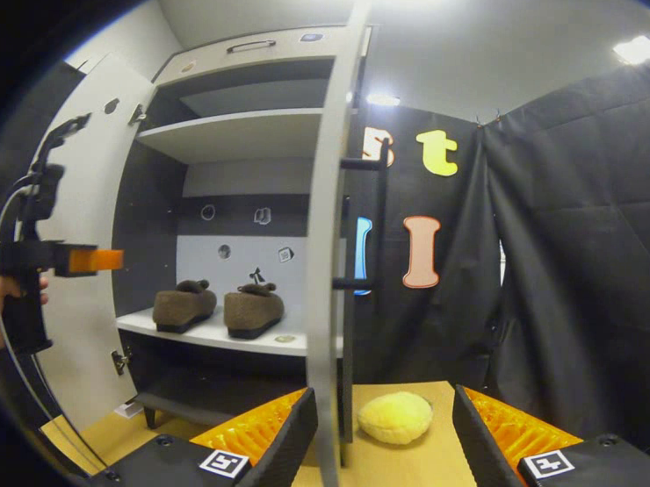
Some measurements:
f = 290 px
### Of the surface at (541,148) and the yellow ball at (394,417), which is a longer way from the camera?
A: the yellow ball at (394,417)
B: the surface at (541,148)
B

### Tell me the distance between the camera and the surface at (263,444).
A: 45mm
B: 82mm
B

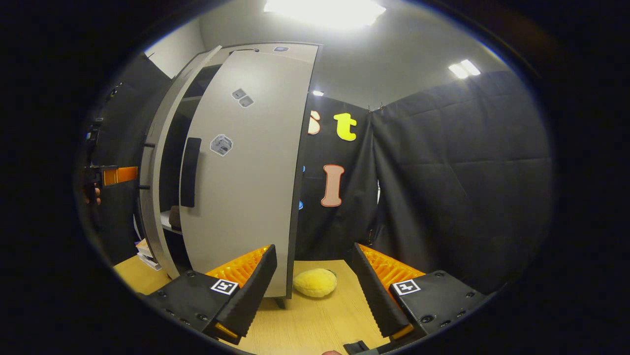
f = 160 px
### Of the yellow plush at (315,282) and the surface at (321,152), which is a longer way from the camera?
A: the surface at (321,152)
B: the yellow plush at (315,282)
A

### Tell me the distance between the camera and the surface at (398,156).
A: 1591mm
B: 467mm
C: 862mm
C

